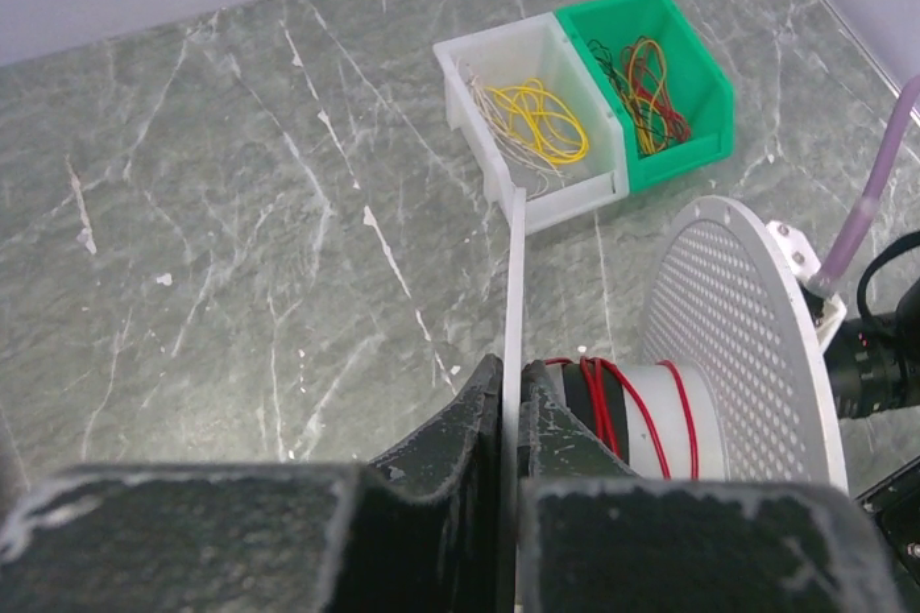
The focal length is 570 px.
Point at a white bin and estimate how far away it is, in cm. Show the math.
Position in the image: (517, 52)
Opposite edges: (488, 30), (579, 213)
Apparent size = sqrt((579 - 488)**2 + (213 - 30)**2) = 204 px
Real size ~ 18.6 cm
Distance from the camera = focal length * real size / apparent size = 570 * 18.6 / 204 = 52.0 cm
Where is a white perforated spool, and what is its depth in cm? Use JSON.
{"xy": [726, 319], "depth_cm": 16.6}
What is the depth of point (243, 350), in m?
0.471
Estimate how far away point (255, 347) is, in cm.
47.3
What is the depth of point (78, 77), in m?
0.536
